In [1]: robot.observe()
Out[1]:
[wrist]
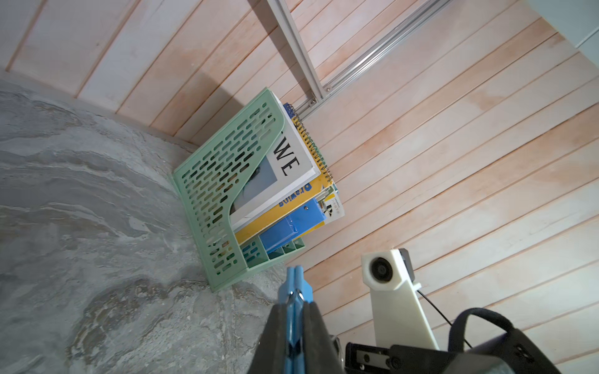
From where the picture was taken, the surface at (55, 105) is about 324 millimeters away.
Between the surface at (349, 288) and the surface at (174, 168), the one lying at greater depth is the surface at (349, 288).
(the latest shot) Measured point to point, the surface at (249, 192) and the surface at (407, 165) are 480 millimeters apart.
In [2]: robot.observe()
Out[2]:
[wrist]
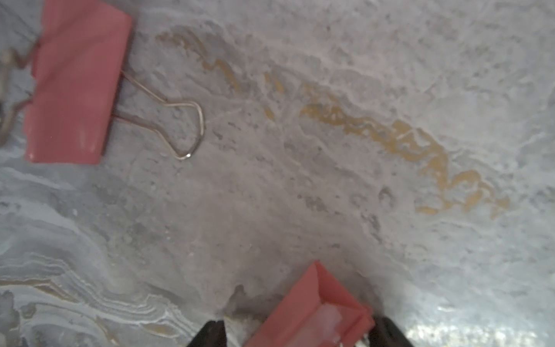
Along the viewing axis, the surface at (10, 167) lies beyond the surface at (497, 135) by 40 millimeters.
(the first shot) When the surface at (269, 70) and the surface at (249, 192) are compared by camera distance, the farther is the surface at (269, 70).
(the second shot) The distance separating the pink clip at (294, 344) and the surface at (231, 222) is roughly 43 millimeters.
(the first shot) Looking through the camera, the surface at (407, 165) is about 614 millimeters away.
